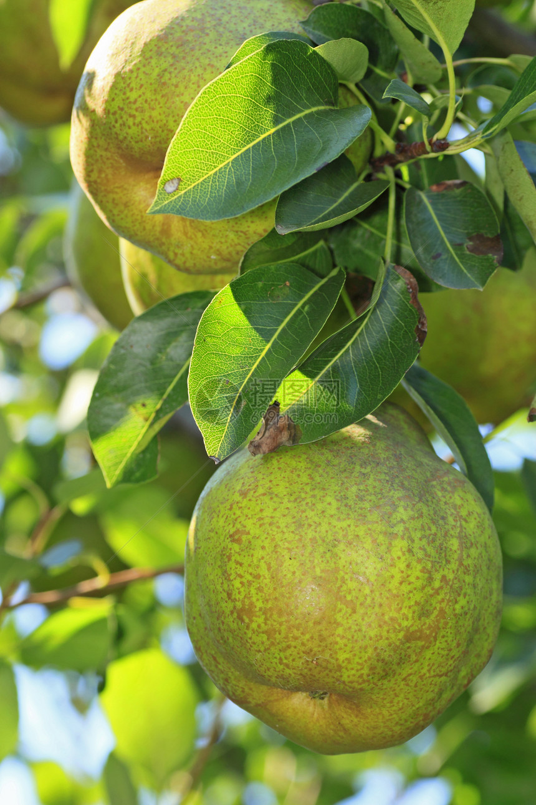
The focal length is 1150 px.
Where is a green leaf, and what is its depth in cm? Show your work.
Pixel: (256, 133)
Edge pixels: (150, 211), (335, 75)
Span in pixels = √((335 − 150)² + (211 − 75)²) = 230 px
Actual span ≈ 5.8 cm
Depth = focal length × actual span / span in pixels = 1150 × 5.8 / 230 = 29.0 cm
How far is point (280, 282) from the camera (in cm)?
31.4
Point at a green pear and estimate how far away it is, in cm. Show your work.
Pixel: (342, 585)
Edge pixels: (304, 744), (388, 403)
Span in pixels = √((388 − 304)² + (744 − 403)²) = 351 px
Actual span ≈ 9.2 cm
Depth = focal length × actual span / span in pixels = 1150 × 9.2 / 351 = 30.1 cm
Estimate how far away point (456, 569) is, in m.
0.30
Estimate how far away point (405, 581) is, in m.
0.29
